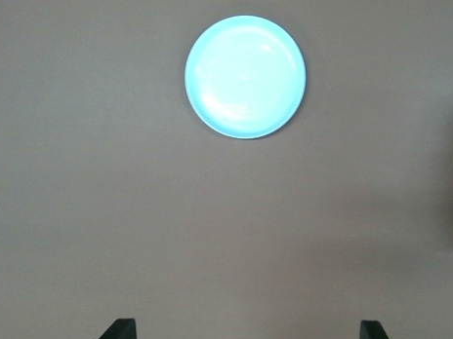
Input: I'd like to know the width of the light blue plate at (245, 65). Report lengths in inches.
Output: I'd put it at 7.3 inches.
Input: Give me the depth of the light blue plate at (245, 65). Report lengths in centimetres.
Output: Estimated at 59.0 centimetres.
